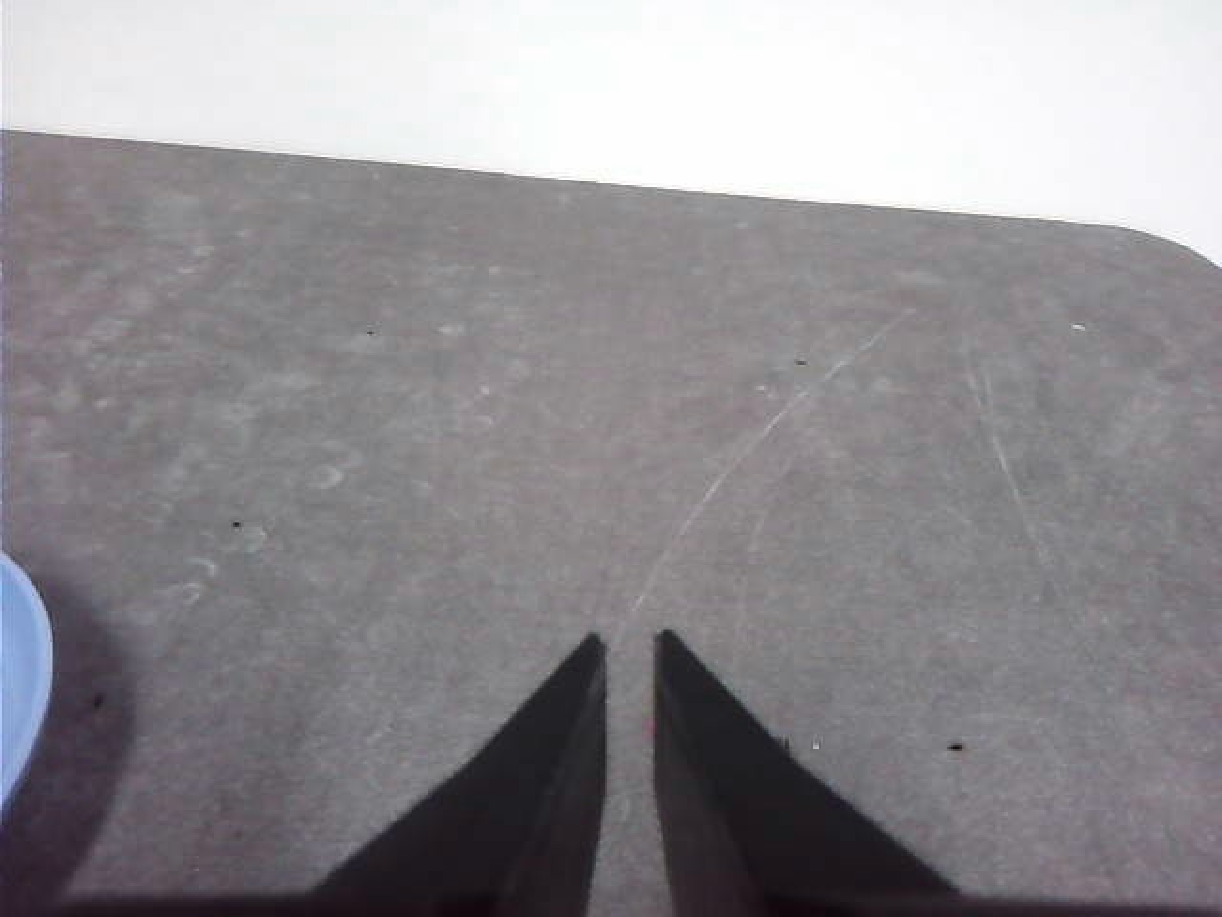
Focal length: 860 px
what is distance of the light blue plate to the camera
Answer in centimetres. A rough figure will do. 23
